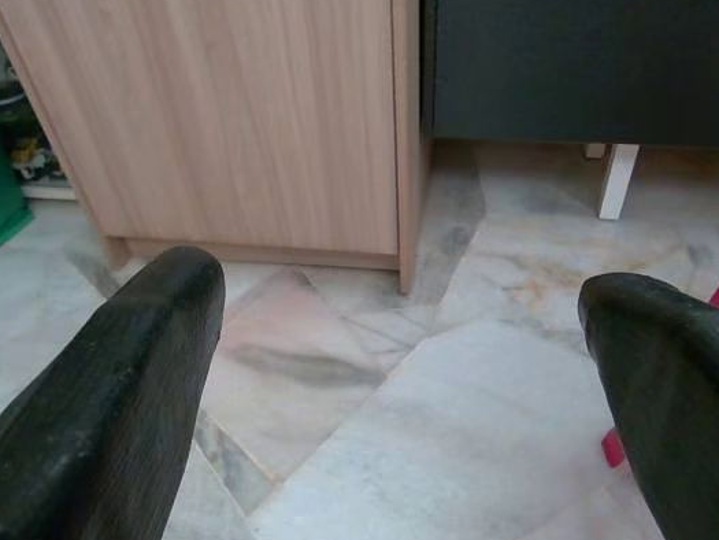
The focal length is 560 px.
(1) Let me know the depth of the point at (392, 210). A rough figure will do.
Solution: 0.85 m
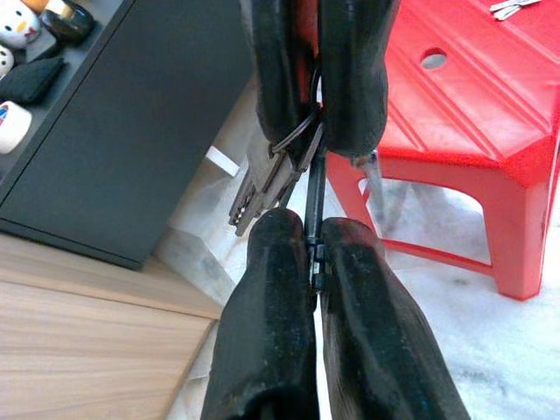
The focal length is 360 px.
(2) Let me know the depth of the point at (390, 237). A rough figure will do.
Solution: 0.78 m
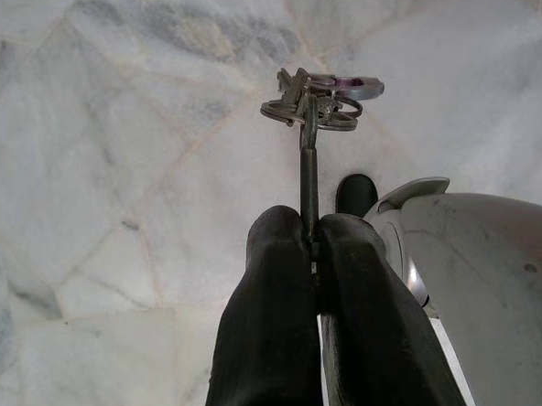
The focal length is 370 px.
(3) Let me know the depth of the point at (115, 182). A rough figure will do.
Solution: 0.67 m
